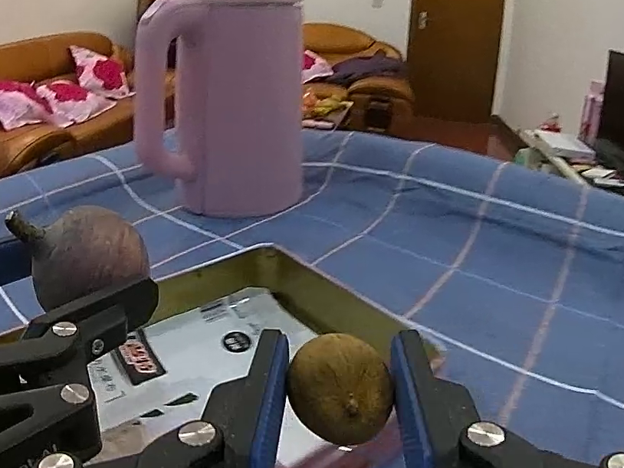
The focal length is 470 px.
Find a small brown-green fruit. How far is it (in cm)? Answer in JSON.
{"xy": [342, 388], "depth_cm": 10.4}
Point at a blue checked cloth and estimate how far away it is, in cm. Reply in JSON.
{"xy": [599, 292], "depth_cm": 33.8}
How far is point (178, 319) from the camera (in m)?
0.28
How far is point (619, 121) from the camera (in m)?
1.70
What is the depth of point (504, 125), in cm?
404.7
